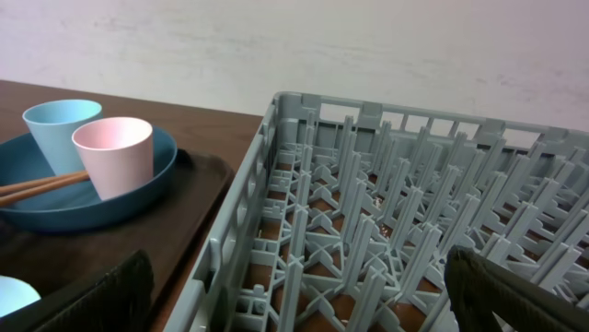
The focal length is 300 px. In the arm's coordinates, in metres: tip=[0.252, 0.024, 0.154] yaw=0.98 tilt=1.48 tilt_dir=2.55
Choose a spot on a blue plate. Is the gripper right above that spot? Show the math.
Blue plate: at (66, 210)
Where the gripper would land: below the image
Offset right in the image ≈ -0.197 m
Offset up in the image ≈ 0.145 m
Image right, in the arm's axes = (cos(yaw), sin(yaw)) = (cos(0.98), sin(0.98)) = (0.557, 0.830)
Image up, in the arm's axes = (-sin(yaw), cos(yaw)) = (-0.830, 0.557)
Move = offset right * image right + offset up * image up = -0.197 * (0.557, 0.830) + 0.145 * (-0.830, 0.557) = (-0.230, -0.083) m
Goal = tip + move = (0.252, 0.024) + (-0.230, -0.083) = (0.022, -0.059) m
Length of the move = sqrt((-0.230)^2 + (-0.083)^2) = 0.245 m
Lined up (within 0.02 m)? 0.245 >= 0.02, so no
